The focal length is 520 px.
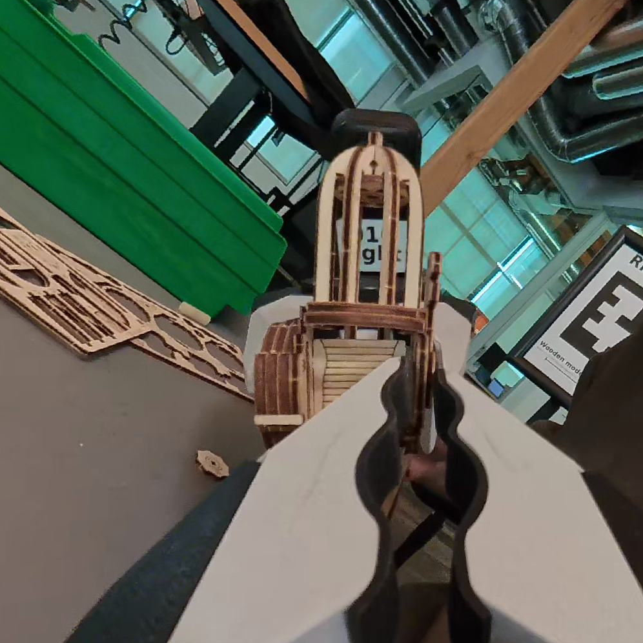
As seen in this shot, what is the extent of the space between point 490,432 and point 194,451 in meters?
0.229

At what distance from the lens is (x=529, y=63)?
2774mm

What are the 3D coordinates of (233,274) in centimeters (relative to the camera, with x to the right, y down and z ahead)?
(-6.8, -3.4, 49.1)

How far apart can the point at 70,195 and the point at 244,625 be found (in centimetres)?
46.1

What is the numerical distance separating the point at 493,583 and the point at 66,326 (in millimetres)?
293

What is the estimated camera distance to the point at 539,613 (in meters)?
0.059

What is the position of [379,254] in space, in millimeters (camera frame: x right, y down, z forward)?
(21, -20, 177)

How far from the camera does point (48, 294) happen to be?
12.77 inches

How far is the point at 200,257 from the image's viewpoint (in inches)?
19.13

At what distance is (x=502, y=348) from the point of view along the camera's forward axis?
14.213ft

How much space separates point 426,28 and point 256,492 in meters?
6.144

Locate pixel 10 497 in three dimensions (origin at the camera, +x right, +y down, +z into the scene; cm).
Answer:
(-10.1, 6.2, 19.3)

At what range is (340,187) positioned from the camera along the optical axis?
0.160m

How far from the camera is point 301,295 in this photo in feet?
0.811

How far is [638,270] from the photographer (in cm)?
82.4

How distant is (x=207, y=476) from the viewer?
0.284 metres
